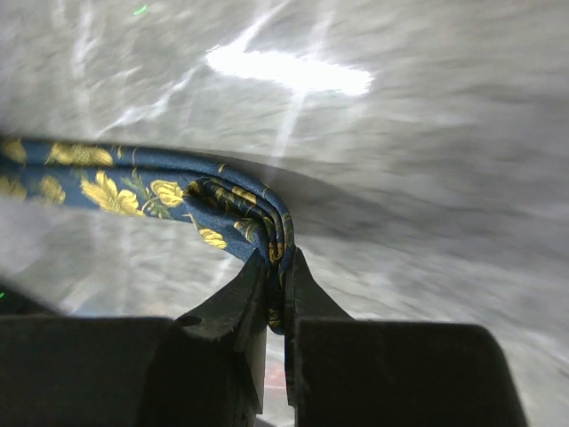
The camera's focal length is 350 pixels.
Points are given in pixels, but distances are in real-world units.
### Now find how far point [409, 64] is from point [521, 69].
2.9 centimetres

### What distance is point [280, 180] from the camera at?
15.5 centimetres

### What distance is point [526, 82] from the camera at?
9.4 centimetres

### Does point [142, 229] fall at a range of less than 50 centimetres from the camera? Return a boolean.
True

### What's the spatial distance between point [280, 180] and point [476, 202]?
7.8 centimetres

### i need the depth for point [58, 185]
22.9 centimetres

